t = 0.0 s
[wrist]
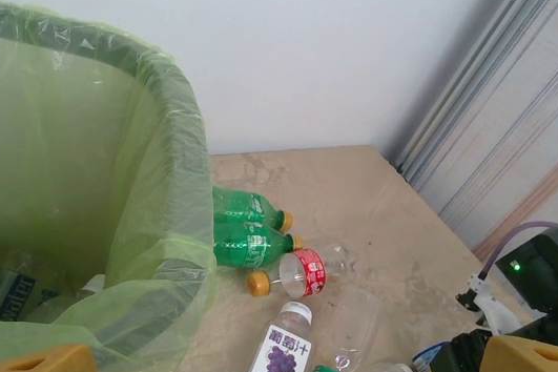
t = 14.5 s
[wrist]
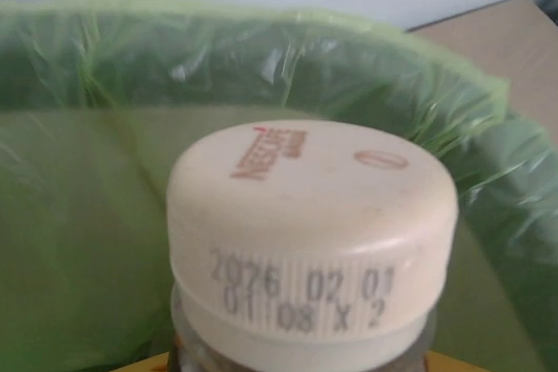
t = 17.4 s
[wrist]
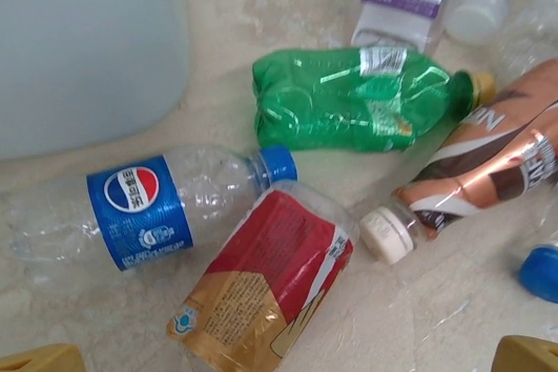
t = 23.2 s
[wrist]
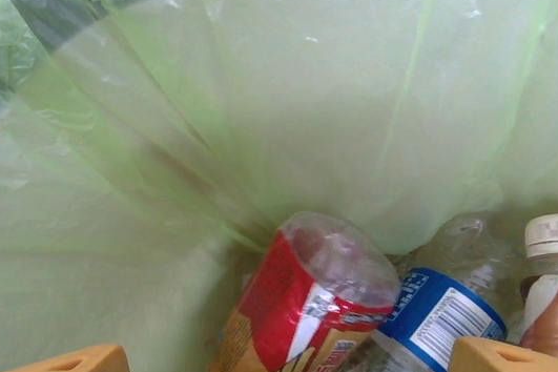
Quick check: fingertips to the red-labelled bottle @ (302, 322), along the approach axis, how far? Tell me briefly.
About 66 mm, forward only.
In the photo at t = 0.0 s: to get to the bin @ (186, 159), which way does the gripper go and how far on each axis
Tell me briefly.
Move the gripper 50 mm to the left, 3 mm up and 130 mm forward.
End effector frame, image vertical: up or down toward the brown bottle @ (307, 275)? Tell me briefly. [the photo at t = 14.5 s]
Move the hand up.
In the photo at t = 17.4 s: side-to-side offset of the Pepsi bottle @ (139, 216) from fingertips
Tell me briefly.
73 mm to the left, roughly.
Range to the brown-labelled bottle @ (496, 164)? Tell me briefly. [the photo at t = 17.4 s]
Approximately 223 mm.
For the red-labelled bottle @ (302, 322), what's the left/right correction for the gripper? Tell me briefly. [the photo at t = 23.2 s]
Something like 7 mm to the right.
